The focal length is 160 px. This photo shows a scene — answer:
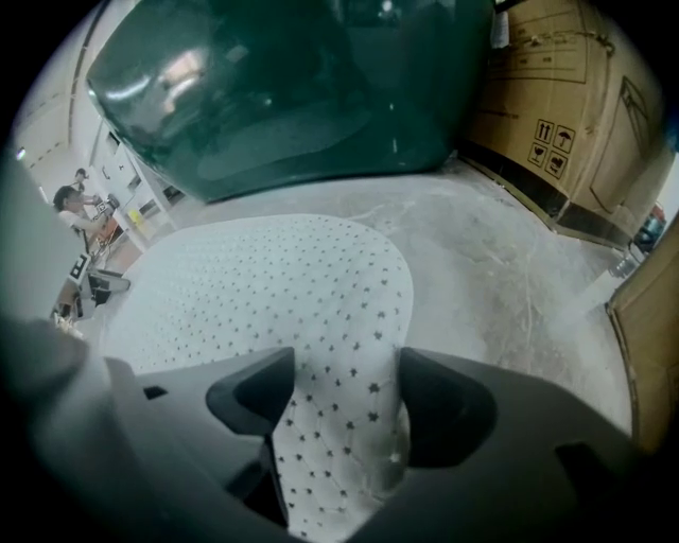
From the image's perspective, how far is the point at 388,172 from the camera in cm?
30.9

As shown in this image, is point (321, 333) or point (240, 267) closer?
point (321, 333)

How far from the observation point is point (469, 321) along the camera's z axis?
11.1cm

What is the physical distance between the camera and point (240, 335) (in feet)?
0.400

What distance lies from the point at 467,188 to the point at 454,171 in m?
0.121

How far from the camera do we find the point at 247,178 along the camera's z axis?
31.1 cm

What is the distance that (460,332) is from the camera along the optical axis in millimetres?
107

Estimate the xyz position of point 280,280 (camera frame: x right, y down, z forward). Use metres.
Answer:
(-0.065, 0.010, 0.157)

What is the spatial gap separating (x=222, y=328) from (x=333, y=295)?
11.4cm

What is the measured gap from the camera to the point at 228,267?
0.180 m

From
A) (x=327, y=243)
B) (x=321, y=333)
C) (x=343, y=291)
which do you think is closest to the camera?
(x=321, y=333)

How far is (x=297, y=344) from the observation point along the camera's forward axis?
4.67 inches

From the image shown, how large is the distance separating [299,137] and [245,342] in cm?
33.4

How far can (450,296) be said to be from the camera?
5.07 inches

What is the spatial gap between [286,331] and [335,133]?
1.058 feet

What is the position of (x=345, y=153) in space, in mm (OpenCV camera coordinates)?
(1, -229, 272)

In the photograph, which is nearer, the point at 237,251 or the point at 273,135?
the point at 237,251

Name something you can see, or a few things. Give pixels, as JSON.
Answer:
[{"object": "mat", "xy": [340, 424]}]
